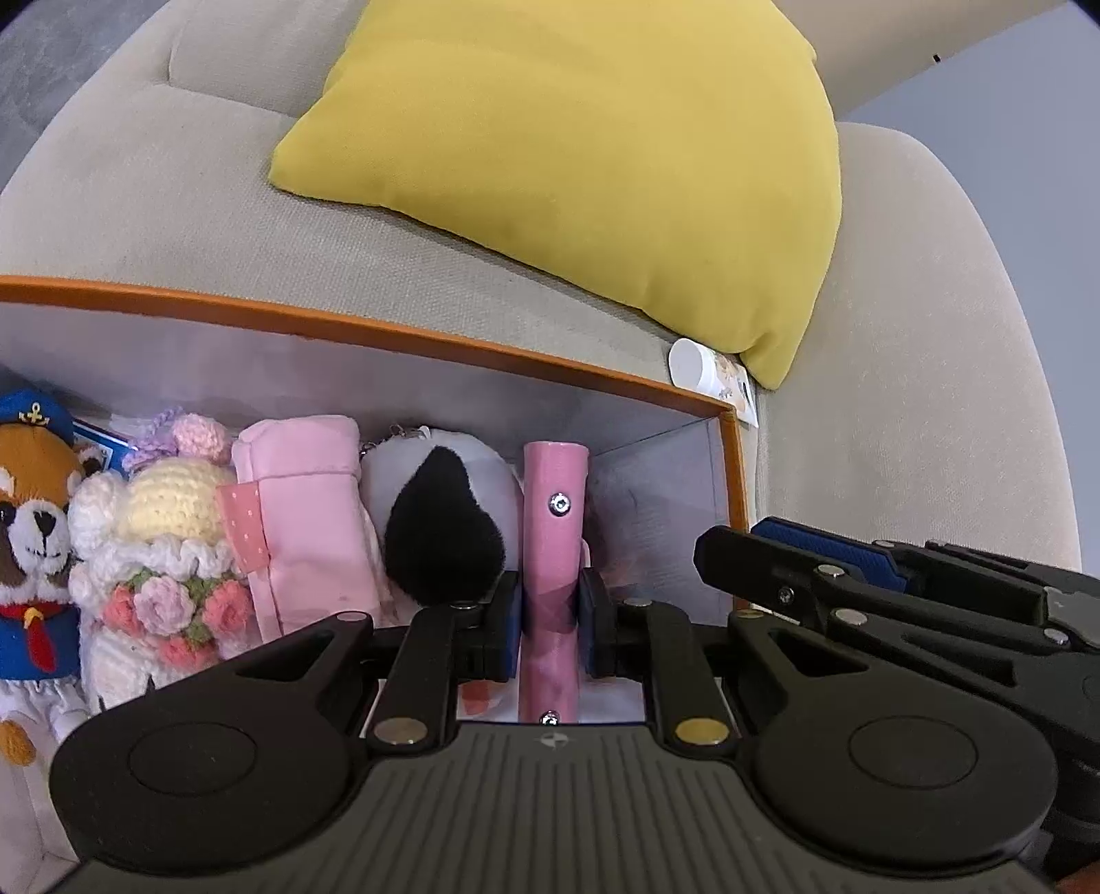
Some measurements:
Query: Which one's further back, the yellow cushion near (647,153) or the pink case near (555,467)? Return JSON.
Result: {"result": "yellow cushion"}
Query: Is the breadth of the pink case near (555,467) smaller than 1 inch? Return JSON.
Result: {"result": true}
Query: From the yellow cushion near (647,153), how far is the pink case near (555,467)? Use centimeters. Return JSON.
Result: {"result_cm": 22.3}
